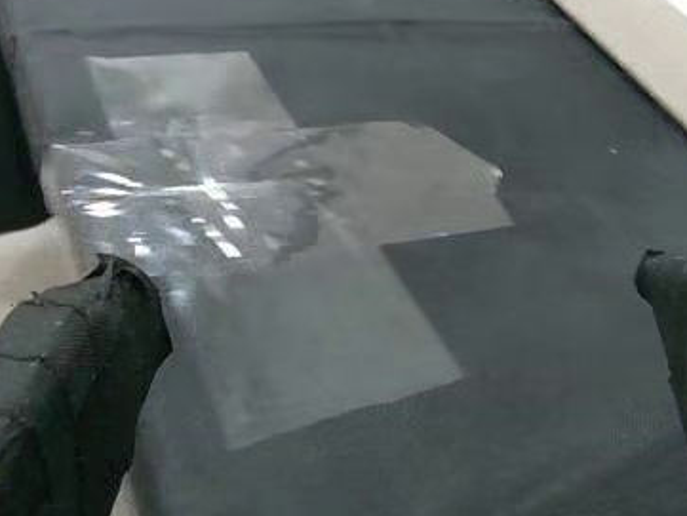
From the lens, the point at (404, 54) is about 0.301 metres away.
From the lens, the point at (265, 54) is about 0.282 metres away.
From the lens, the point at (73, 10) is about 0.282 metres away.
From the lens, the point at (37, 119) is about 0.234 metres away.
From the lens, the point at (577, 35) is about 0.351 metres away.
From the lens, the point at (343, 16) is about 0.318 metres away.
